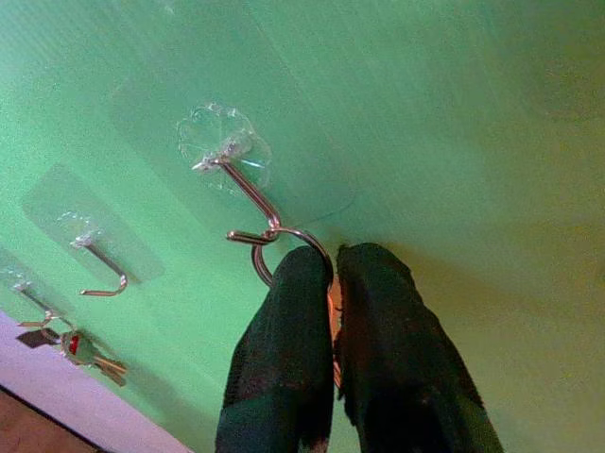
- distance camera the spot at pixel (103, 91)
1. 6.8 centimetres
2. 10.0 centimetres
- 2
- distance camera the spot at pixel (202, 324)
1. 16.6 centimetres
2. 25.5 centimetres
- 1
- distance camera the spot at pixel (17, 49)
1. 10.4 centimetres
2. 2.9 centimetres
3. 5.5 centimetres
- 1
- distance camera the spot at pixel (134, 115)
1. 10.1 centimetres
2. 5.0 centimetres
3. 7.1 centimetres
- 1
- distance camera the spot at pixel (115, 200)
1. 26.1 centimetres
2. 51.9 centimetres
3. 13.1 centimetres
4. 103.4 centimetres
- 3
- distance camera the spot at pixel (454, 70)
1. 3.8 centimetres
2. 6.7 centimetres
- 2
